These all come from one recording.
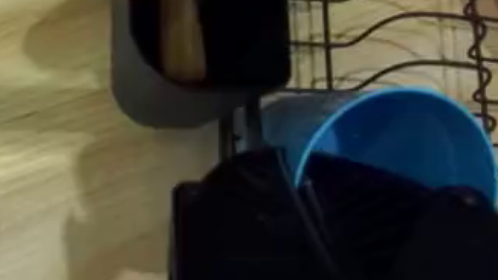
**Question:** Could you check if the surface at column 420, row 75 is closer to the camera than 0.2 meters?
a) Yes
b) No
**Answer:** b)

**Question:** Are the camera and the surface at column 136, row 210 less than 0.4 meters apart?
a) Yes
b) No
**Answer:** a)

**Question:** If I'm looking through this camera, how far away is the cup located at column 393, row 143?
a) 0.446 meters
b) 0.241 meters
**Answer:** b)

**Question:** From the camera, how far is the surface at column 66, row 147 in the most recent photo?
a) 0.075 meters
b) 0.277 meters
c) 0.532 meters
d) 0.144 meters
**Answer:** b)

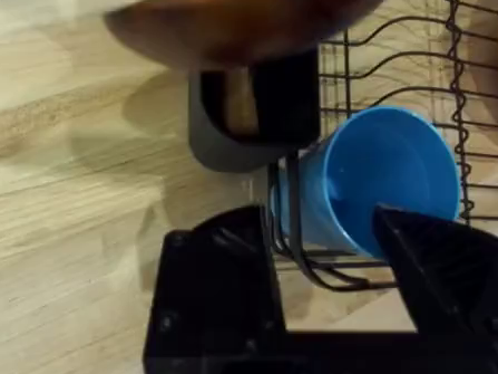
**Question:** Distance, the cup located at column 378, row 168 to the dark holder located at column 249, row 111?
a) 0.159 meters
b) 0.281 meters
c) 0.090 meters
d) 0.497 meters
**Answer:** c)

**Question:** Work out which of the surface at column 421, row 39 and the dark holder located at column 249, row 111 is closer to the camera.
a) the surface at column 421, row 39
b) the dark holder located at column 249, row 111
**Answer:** b)

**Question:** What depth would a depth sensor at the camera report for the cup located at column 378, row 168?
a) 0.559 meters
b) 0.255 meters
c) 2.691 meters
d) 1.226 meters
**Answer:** b)

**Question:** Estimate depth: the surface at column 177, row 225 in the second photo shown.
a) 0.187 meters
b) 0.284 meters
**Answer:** b)

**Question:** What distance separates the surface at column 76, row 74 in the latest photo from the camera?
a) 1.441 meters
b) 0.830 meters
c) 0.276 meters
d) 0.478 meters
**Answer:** c)

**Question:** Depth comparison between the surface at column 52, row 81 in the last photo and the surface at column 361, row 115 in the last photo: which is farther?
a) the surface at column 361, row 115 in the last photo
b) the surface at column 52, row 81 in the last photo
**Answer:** b)

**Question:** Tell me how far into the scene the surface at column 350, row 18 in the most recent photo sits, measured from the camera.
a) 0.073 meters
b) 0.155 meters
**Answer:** a)

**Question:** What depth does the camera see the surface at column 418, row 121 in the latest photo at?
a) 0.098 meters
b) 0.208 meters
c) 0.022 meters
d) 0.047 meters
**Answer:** b)

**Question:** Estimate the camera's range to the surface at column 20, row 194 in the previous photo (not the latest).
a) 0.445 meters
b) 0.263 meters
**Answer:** b)

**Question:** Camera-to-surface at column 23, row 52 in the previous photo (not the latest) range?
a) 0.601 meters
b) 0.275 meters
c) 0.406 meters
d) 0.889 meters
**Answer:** b)

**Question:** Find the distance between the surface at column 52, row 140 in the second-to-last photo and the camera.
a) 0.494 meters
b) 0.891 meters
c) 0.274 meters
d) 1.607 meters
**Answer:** c)

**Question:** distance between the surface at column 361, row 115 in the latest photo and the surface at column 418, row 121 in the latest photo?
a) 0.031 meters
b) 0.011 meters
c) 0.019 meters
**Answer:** a)

